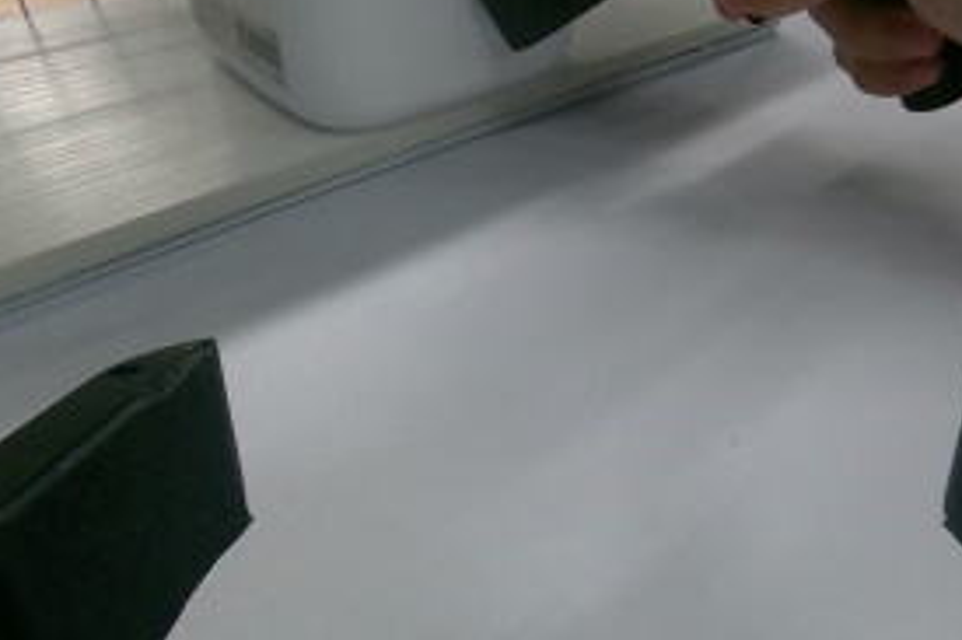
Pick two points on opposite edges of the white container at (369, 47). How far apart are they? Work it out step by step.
Actual size: about 12.2 cm
Edge pixels: (215, 50), (564, 50)
Apparent size = 564 - 215 = 349 px
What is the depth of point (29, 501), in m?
0.060
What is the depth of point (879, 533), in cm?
17.6
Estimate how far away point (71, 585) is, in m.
0.064
